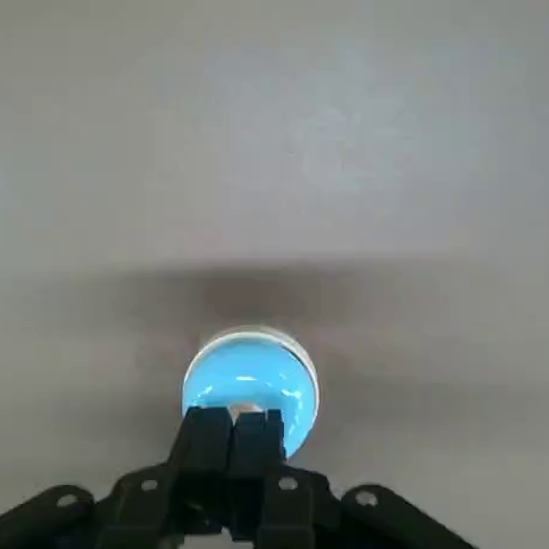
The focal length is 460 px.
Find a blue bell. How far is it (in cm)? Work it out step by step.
Pixel: (250, 380)
Opposite edges: (194, 358), (317, 407)
Size in the image = √((317 - 194)² + (407 - 358)²) = 132 px
Real size ≈ 5.9 cm
Depth = focal length × real size / size in the image = 460 × 5.9 / 132 = 20.6 cm
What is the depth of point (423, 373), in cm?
21.3
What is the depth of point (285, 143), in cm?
19.9
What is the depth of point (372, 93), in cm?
19.4
